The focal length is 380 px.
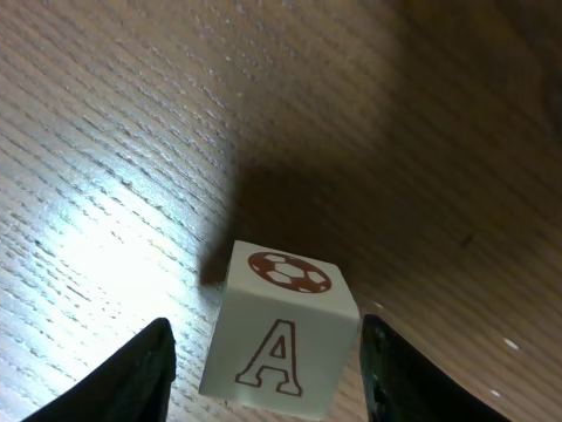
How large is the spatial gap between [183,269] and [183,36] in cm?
6.3

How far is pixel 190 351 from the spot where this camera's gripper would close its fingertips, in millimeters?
32

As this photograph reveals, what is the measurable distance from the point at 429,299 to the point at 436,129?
0.164ft

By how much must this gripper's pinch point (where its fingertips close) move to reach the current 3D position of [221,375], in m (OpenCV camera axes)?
(-0.007, 0.000, -0.015)

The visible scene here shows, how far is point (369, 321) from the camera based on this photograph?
9.7cm

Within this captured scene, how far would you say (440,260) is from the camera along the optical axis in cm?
11.4

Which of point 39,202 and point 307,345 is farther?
point 39,202

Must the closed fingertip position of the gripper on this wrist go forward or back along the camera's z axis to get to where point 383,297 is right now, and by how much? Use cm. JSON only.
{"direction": "forward", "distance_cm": 2.0}

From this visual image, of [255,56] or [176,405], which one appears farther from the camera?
[176,405]

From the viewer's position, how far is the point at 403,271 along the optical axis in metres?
0.114

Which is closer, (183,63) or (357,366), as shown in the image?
(183,63)

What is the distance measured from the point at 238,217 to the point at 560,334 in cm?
10.6

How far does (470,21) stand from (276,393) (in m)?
0.101

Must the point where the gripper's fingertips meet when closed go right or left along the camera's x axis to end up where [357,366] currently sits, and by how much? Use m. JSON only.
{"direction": "right", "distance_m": 0.029}

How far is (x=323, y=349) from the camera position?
8.0 centimetres

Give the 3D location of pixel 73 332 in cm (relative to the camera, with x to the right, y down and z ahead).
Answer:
(-6.3, 3.7, 11.2)

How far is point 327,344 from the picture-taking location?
80mm

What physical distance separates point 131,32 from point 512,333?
140 millimetres

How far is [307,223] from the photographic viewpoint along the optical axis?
0.108m

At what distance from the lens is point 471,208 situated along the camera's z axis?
0.110 m

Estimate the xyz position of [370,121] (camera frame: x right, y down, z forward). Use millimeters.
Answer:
(24, -24, 103)

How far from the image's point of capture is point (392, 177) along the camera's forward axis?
107 mm

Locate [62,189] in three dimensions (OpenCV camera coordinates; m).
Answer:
(-0.060, -0.006, 0.102)

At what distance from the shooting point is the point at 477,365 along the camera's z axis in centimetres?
12.3
